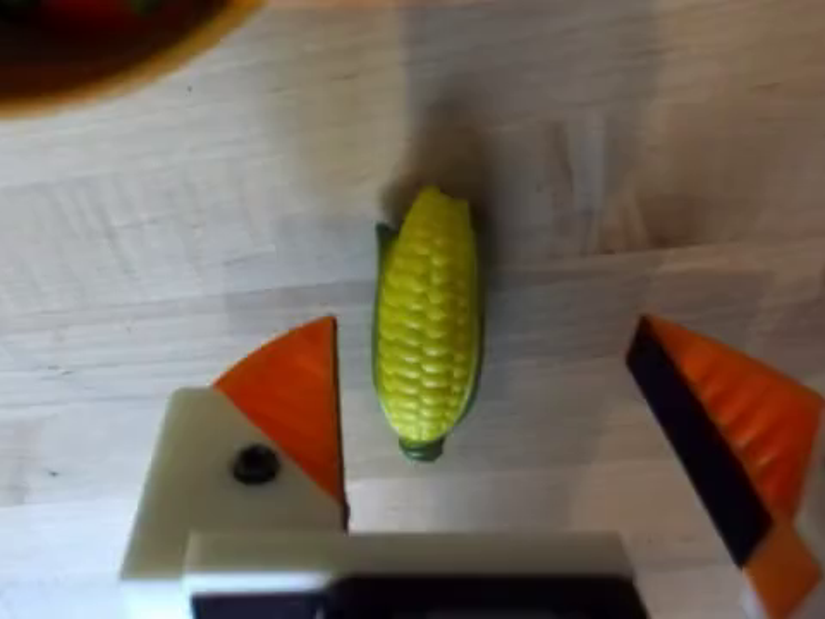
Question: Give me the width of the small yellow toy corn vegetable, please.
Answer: 3.3 cm

